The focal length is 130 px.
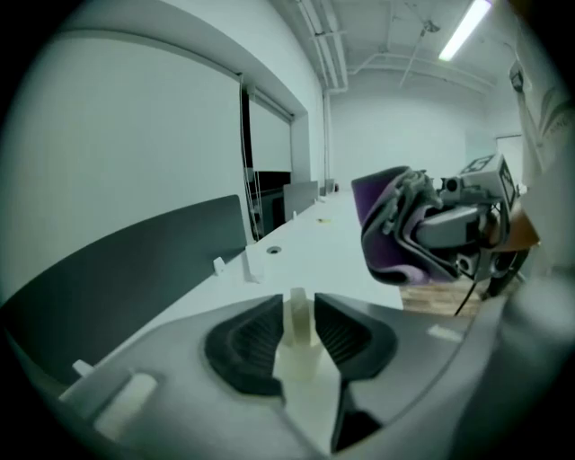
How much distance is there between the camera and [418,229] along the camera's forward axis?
9.7 cm

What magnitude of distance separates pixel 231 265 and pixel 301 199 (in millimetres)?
750

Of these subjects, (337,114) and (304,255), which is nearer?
(304,255)

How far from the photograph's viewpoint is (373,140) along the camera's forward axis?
6.667 ft

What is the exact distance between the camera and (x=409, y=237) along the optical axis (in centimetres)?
9.4

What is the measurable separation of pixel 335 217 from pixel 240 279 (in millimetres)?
794

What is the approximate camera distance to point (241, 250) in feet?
1.778

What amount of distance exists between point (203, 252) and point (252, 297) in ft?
0.699

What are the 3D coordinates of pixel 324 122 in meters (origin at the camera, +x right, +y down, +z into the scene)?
(0.565, -1.878, 2.025)

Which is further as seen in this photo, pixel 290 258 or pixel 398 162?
pixel 398 162

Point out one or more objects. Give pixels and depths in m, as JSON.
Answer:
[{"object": "cloth", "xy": [382, 225], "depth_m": 0.096}]

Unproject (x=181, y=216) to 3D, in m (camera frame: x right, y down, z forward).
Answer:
(-0.302, -0.030, 0.309)

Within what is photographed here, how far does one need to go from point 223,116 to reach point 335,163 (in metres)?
2.372

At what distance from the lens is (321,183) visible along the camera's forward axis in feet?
6.794

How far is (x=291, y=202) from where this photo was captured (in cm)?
90.7

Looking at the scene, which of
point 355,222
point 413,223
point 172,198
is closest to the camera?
point 413,223

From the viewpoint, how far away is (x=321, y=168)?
2.089 m

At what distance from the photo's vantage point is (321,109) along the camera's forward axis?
1.835m
